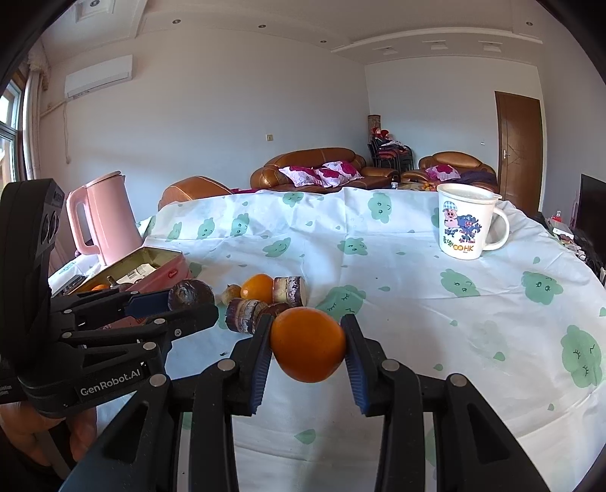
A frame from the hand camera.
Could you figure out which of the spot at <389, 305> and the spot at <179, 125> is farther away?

the spot at <179, 125>

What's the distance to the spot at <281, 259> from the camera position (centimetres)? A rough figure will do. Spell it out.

thirty-four centimetres

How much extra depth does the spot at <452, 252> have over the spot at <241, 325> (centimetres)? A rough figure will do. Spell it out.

ten centimetres

